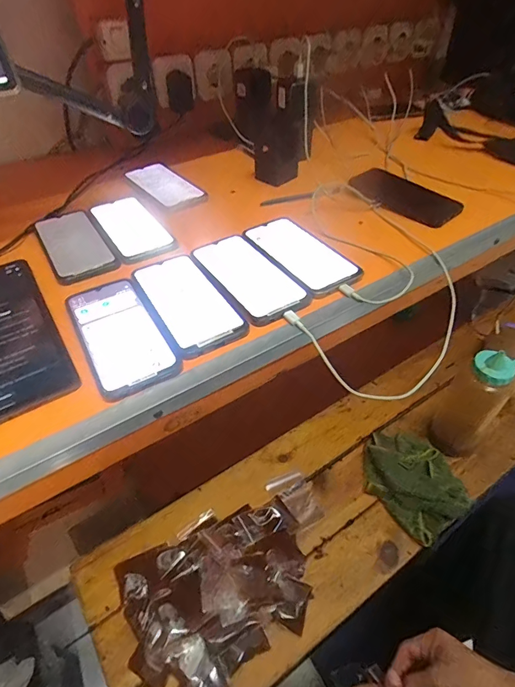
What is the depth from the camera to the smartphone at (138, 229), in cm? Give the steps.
Opposite edges: (90, 209), (175, 245)
True span across the line of sight ≈ 13.3 cm
Span in the image = √((175 - 90)² + (245 - 209)²) = 92 px
Focal length ≈ 400 px
Distance from the camera = focal length · true span / span in the image = 400 · 13.3 / 92 = 57.8 cm
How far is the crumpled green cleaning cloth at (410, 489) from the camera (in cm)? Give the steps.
Opposite edges: (370, 436), (455, 521)
True span across the line of sight ≈ 20.9 cm
Span in the image = √((455 - 370)² + (521 - 436)²) = 120 px
Distance from the camera = focal length · true span / span in the image = 400 · 20.9 / 120 = 69.7 cm
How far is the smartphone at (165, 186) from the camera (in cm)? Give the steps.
Opposite edges: (125, 175), (205, 196)
True span across the line of sight ≈ 13.9 cm
Span in the image = √((205 - 125)² + (196 - 175)²) = 83 px
Distance from the camera = focal length · true span / span in the image = 400 · 13.9 / 83 = 67.0 cm
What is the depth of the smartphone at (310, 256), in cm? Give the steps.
Opposite edges: (256, 226), (341, 285)
True span across the line of sight ≈ 13.5 cm
Span in the image = √((341 - 256)² + (285 - 226)²) = 103 px
Distance from the camera = focal length · true span / span in the image = 400 · 13.5 / 103 = 52.4 cm
